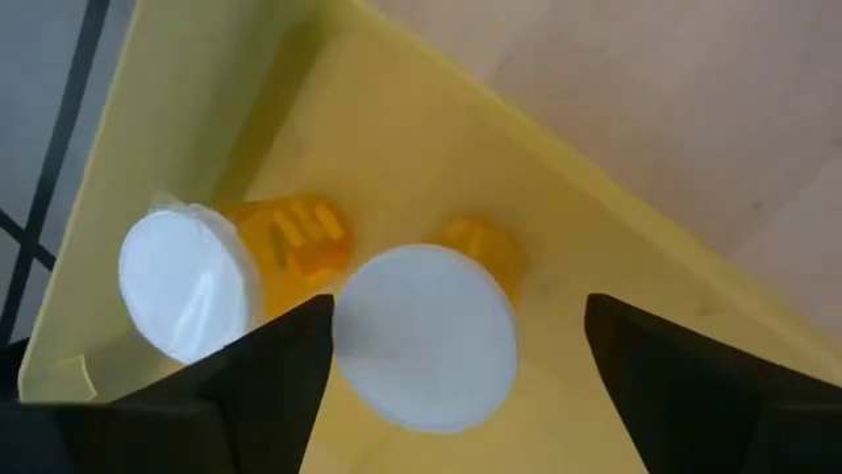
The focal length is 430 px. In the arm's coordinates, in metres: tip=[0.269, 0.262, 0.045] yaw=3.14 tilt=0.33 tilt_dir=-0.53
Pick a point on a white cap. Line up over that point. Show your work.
White cap: pixel (425, 336)
Going straight down, the gripper lands at: (464, 315)
Offset right in the picture ≈ -0.005 m
Offset up in the picture ≈ 0.001 m
Picture right, in the arm's axes = (cos(yaw), sin(yaw)) = (cos(3.14), sin(3.14)) = (-1.000, 0.002)
Picture up, in the arm's axes = (-sin(yaw), cos(yaw)) = (-0.002, -1.000)
Move = offset right · picture right + offset up · picture up = -0.005 · (-1.000, 0.002) + 0.001 · (-0.002, -1.000) = (0.005, -0.001) m
Goal = tip + move = (0.269, 0.262) + (0.005, -0.001) = (0.274, 0.261) m
Length of the move = √(0.005² + (-0.001)²) = 0.005 m
Already lined up (within 0.02 m)? 0.005 < 0.02, so yes
